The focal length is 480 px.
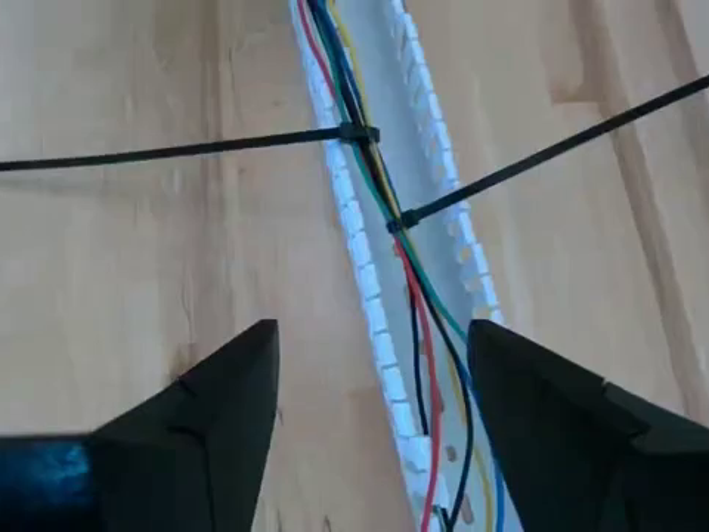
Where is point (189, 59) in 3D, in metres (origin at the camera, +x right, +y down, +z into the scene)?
(-0.087, -0.109, 0.249)

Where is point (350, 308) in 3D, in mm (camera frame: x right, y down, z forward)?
(-2, 20, 228)

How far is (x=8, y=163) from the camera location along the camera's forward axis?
0.231 m

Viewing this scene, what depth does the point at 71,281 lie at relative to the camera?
0.222m

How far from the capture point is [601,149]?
244 millimetres

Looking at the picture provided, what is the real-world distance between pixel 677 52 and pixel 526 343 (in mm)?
253

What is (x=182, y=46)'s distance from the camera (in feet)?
0.822

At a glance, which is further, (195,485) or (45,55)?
(45,55)

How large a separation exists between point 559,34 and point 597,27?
22 millimetres

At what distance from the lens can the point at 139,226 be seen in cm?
22.8

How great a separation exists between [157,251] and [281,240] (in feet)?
0.196

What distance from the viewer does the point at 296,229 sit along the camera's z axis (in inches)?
9.09

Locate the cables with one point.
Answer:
(364, 155)

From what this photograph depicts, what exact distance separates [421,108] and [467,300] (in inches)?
3.89

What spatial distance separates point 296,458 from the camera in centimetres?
21.6

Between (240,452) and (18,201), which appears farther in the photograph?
(18,201)

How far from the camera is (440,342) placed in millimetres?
223
